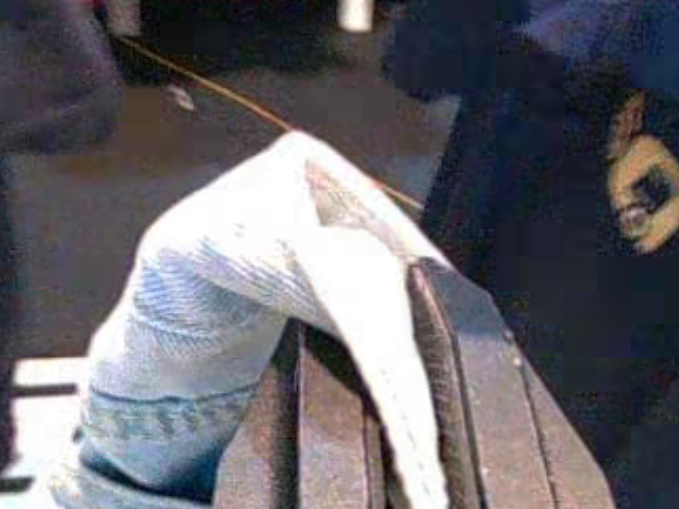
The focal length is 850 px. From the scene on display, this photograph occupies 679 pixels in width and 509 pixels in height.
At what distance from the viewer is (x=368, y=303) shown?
0.081 m

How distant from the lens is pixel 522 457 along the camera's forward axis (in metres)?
0.074

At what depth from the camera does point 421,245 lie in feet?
0.310

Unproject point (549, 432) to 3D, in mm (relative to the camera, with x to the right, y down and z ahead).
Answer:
(18, 15, 76)

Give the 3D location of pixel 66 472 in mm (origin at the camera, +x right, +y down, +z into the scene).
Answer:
(-40, 31, 122)

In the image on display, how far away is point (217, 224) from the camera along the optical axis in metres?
0.089

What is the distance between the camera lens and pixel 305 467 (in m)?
0.071

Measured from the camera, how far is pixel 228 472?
7.3 cm

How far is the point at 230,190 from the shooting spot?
3.62 inches

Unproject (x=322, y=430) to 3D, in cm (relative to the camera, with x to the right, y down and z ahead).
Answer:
(-0.1, 1.5, 7.3)

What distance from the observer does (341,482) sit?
0.230ft

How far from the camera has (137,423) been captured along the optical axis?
0.377 ft
